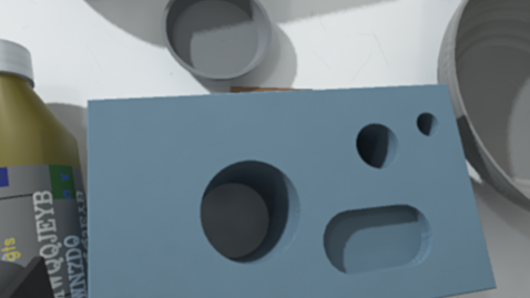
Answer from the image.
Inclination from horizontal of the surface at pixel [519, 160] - 0 deg
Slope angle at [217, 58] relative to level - 0 deg
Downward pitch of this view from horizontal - 74 deg
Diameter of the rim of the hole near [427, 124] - 9mm
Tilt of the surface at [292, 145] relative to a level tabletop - 0 deg
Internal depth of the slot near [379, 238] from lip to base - 7mm
